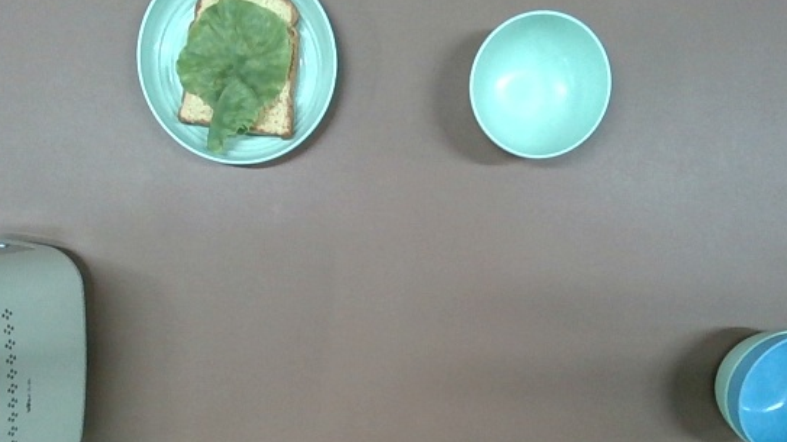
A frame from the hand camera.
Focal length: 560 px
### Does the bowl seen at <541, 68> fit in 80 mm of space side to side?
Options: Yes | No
No

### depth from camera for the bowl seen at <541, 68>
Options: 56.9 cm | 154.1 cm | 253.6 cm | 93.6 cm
56.9 cm

